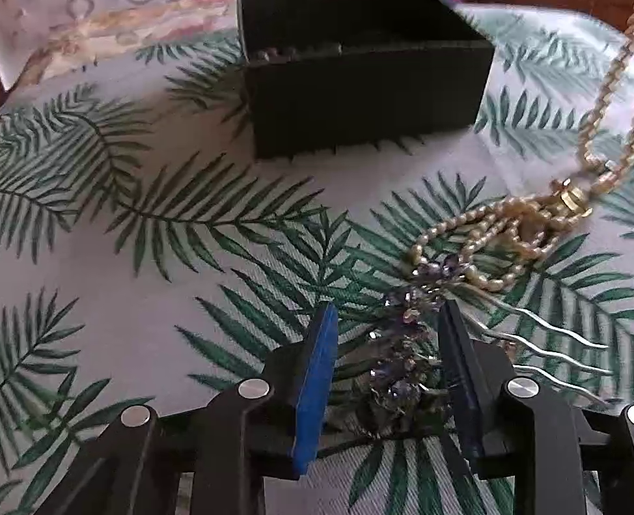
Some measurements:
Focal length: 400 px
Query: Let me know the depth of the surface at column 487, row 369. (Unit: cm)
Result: 8.3 cm.
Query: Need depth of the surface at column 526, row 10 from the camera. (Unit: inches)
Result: 13.5 in.
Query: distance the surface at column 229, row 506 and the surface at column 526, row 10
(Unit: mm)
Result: 494 mm.
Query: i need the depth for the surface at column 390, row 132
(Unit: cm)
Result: 20.5 cm.
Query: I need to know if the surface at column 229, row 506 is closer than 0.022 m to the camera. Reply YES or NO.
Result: NO.
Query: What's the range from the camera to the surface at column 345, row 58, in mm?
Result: 162 mm.
